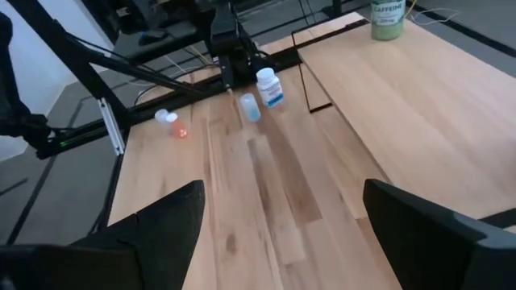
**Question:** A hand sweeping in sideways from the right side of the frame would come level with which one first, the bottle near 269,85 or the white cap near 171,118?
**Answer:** The bottle.

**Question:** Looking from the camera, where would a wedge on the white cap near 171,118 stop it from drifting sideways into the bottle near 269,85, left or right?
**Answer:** Right.

